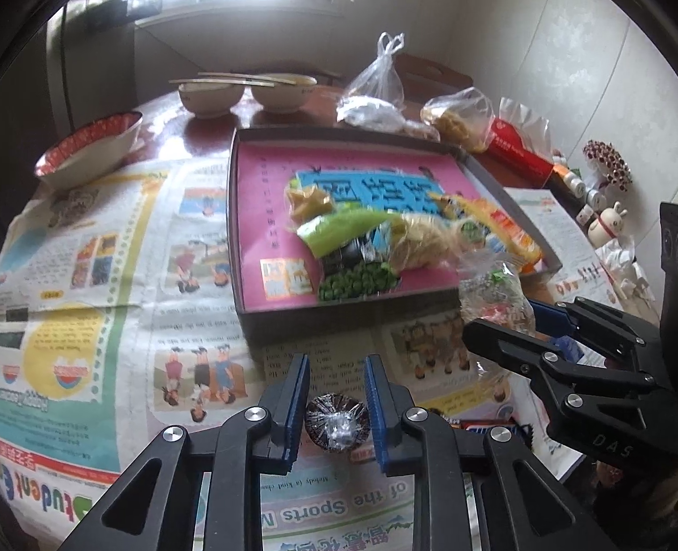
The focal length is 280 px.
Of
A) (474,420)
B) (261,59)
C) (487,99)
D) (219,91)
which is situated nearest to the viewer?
(474,420)

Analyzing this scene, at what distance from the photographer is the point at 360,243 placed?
0.548 ft

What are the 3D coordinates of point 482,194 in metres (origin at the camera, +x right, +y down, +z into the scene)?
(0.186, -0.108, 0.314)

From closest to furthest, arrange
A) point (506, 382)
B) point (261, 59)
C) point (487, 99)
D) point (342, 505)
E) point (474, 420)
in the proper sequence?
point (342, 505) → point (474, 420) → point (506, 382) → point (487, 99) → point (261, 59)

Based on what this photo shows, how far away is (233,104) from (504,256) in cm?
44.0

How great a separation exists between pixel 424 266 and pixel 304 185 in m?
0.136

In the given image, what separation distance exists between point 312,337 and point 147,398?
110 millimetres

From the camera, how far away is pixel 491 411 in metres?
0.154

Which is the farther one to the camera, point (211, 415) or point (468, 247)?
point (468, 247)

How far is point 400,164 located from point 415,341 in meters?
0.229

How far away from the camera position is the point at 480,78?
36.72 inches

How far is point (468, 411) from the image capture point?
0.502ft

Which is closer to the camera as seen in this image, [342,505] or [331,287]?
[342,505]

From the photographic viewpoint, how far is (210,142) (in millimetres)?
307

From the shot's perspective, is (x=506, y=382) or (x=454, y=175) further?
(x=454, y=175)

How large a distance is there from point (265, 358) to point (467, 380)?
13.7 centimetres

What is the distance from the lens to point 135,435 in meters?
0.102

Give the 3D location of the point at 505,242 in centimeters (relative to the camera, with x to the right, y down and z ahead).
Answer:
(15.2, -3.2, 21.8)

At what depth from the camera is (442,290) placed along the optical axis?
161 millimetres

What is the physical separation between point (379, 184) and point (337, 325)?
6.82 inches

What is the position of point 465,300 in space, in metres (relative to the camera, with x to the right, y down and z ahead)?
(0.068, 0.013, 0.137)

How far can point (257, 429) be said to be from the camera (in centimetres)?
6.9

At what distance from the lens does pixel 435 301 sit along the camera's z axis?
0.172 meters
